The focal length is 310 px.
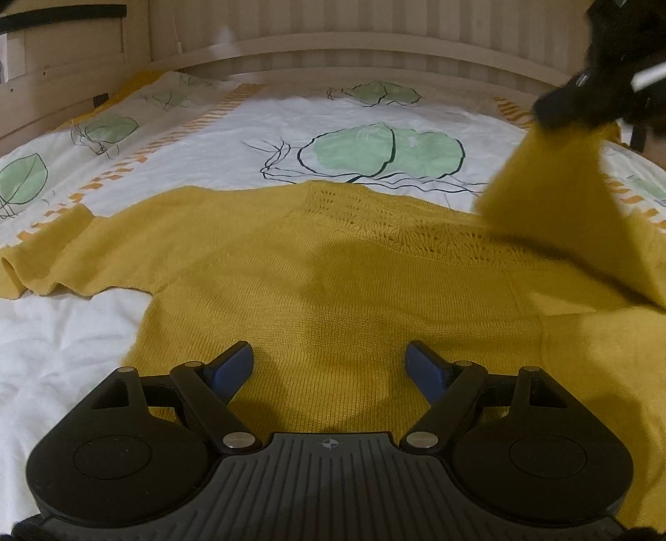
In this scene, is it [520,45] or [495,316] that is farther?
[520,45]

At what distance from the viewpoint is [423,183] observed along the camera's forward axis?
28.9cm

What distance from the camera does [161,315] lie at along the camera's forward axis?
147mm

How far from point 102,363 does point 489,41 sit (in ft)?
4.400

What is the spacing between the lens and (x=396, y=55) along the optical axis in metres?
0.887

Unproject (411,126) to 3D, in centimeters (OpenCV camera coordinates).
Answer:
(14.9, -27.7, 50.4)

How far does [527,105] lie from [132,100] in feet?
4.122

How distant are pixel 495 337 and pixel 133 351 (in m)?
0.178

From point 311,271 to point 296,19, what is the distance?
1.161m

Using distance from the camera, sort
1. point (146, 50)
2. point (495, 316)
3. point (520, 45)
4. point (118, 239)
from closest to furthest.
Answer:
point (495, 316), point (118, 239), point (520, 45), point (146, 50)

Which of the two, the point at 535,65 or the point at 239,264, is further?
the point at 535,65

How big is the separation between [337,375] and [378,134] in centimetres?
42.8

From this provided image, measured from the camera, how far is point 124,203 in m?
0.287

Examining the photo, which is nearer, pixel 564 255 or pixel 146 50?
pixel 564 255

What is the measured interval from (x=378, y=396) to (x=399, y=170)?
0.279 metres

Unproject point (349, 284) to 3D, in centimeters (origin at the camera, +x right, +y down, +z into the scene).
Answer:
(1.1, 0.3, 16.8)

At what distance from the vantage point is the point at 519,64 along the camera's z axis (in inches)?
30.72

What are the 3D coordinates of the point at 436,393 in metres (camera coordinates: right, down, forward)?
(0.037, 0.039, 0.097)

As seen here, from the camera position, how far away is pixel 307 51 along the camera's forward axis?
91.1 cm

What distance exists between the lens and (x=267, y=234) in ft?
0.664

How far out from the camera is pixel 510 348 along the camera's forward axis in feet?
0.417

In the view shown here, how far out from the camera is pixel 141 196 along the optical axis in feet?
0.987

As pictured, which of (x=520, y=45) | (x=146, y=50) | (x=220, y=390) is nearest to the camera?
(x=220, y=390)
